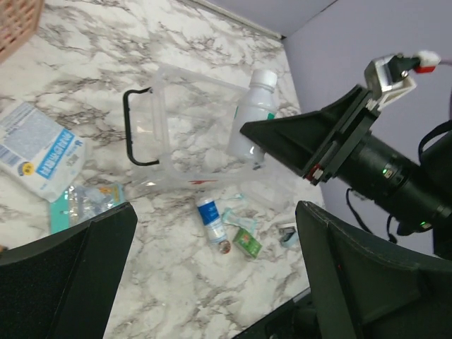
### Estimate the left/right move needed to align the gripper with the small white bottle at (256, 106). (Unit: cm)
3.8 centimetres right

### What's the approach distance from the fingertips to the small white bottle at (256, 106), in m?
around 0.159 metres

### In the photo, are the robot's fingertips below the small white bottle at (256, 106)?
yes

